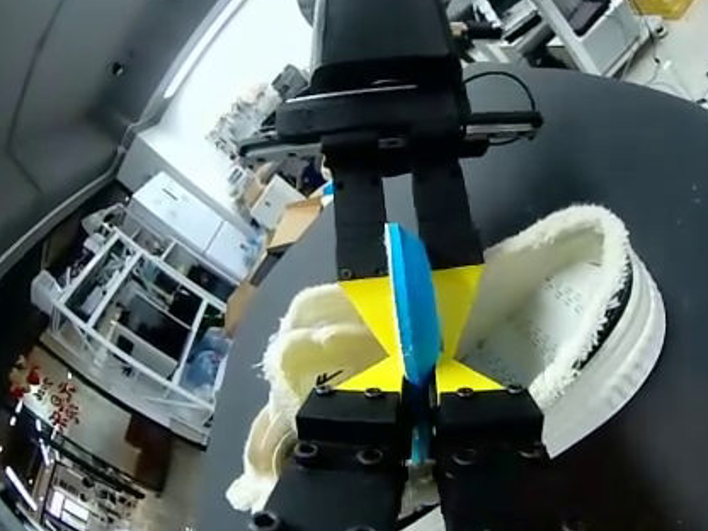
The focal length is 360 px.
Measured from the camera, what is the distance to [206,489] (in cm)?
40.7

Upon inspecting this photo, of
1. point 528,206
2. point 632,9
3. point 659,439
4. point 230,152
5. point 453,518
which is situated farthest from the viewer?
point 230,152

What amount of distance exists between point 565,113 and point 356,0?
191 millimetres

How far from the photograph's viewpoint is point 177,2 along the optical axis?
3.21 metres

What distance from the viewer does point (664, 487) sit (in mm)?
71

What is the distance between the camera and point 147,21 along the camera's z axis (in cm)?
321.5

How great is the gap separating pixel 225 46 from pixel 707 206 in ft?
16.86

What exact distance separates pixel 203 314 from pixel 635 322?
3.81 metres

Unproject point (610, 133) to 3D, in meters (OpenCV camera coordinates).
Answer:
(0.162, -0.083, 0.176)

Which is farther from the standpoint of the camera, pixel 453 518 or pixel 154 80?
pixel 154 80

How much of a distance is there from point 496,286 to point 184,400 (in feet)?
11.11

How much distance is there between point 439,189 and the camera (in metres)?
0.14

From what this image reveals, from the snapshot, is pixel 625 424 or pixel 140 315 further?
pixel 140 315

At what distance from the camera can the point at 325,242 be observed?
0.53 meters

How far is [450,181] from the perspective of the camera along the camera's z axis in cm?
14.1

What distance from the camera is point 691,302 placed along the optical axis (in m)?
0.10

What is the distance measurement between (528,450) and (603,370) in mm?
50

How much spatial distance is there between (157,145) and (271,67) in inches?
74.67

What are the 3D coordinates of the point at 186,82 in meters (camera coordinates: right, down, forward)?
(-2.461, -2.403, 4.164)

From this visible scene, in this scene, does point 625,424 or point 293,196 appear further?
point 293,196

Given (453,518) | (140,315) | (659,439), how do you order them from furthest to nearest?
(140,315) > (659,439) > (453,518)

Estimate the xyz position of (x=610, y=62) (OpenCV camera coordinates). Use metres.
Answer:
(1.095, -0.888, 1.091)

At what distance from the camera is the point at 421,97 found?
0.14 meters
